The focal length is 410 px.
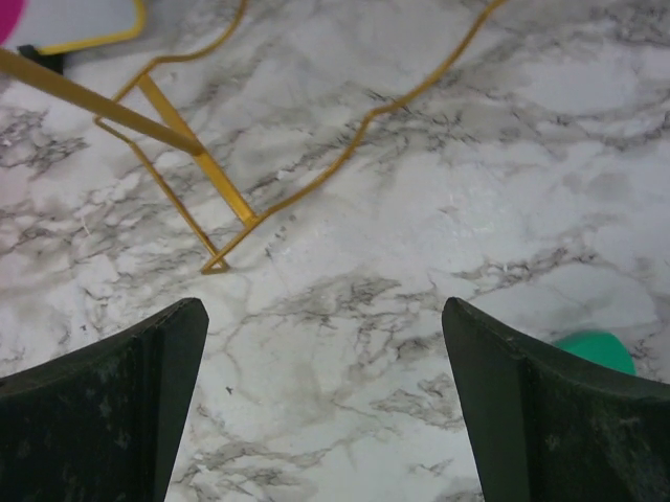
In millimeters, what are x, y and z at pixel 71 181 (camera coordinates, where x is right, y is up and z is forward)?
(-248, 68, 378)

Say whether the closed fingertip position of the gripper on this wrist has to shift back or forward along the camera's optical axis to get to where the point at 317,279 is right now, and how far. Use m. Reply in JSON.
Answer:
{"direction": "forward", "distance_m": 0.185}

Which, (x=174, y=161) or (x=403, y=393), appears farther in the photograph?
(x=174, y=161)

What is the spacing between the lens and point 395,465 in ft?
1.06

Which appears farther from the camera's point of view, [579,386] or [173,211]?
[173,211]

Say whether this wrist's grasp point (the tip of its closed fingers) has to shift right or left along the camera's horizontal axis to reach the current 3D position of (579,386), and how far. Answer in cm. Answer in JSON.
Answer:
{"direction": "right", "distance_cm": 4.6}

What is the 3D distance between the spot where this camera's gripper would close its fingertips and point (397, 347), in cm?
18.9

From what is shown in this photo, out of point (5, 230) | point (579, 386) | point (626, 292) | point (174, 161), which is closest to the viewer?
point (579, 386)

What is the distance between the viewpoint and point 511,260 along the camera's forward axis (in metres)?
0.30

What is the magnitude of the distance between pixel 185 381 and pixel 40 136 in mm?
379

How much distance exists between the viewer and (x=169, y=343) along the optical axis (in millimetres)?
117

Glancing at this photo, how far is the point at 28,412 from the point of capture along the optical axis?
65 mm

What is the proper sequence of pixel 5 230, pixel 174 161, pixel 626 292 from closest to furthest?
pixel 626 292
pixel 174 161
pixel 5 230

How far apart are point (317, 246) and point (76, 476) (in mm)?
264

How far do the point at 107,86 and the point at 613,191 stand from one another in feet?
1.41

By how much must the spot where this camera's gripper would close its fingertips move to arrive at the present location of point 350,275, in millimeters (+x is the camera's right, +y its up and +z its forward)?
(15, 2, 180)

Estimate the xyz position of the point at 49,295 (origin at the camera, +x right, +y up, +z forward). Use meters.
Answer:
(-0.273, -0.039, 0.384)

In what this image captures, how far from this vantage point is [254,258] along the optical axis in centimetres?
34.4

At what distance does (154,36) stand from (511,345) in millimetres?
398

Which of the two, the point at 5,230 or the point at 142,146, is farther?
the point at 5,230

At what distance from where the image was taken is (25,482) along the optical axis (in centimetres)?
6.6

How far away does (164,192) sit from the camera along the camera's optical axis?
35.4 centimetres

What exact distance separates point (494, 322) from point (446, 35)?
10.98 inches

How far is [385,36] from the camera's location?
32.1 cm

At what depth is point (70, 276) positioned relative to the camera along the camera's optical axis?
0.38 metres

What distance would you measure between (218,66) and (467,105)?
0.689ft

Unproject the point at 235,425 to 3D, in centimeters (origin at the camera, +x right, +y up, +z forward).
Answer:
(-8.8, -14.7, 35.0)
